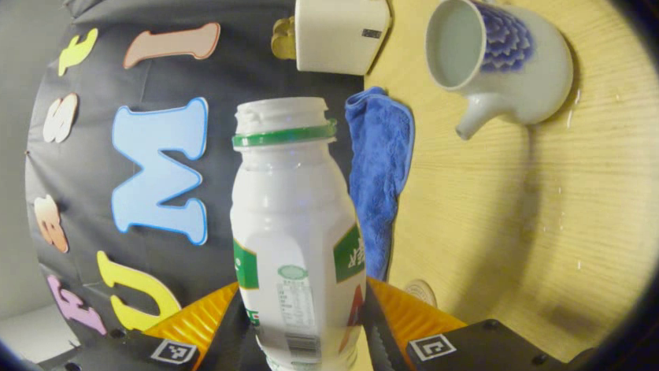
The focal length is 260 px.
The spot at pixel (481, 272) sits 173 millimeters from the camera.
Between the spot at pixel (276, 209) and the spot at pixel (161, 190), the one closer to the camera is the spot at pixel (276, 209).
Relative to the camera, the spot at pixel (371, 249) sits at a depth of 370 millimeters.
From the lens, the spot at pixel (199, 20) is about 489 millimeters away.
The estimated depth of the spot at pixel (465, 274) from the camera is 195 millimeters.
